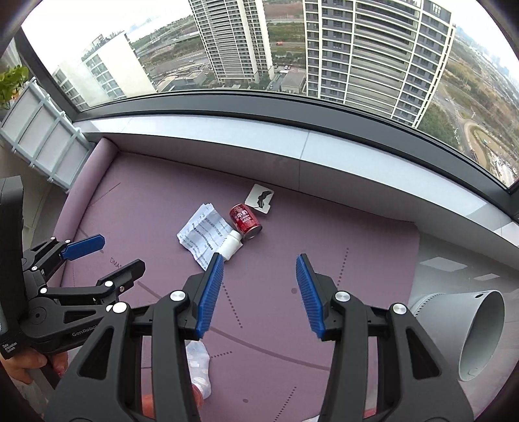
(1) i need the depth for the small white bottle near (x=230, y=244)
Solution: 53.7 cm
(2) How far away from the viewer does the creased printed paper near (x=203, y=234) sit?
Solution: 58.3 cm
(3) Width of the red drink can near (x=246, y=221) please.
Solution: 6.2 cm
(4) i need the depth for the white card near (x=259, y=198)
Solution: 60.5 cm
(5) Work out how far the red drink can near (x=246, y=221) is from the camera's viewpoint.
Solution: 53.9 cm
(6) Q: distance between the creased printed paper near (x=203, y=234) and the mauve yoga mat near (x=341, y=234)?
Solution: 41.0 cm
